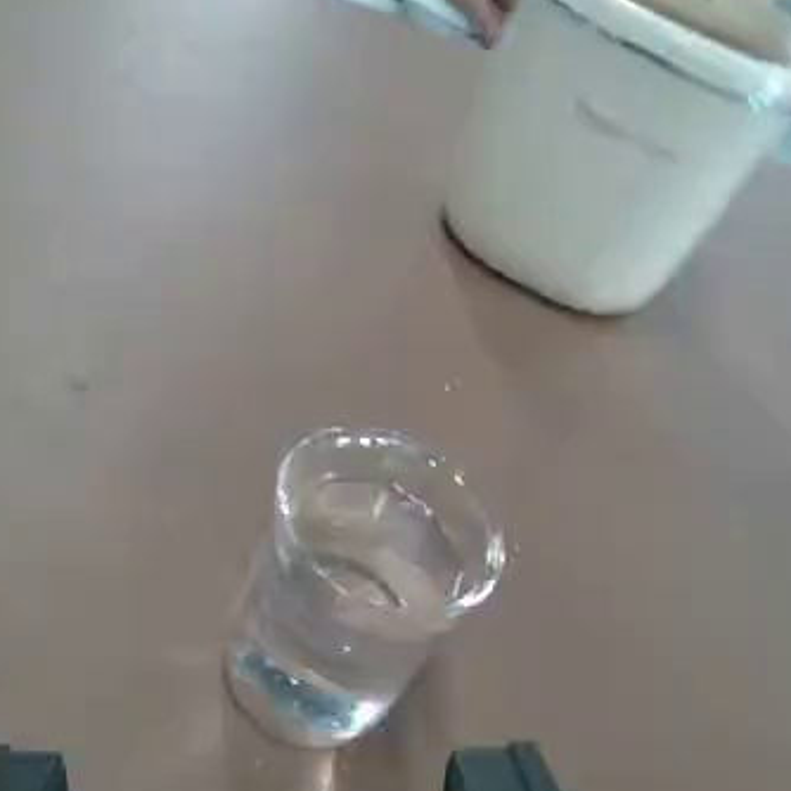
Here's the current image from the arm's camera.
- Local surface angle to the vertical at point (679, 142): 4 degrees
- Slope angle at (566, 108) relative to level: 86 degrees
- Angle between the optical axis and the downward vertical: 53 degrees
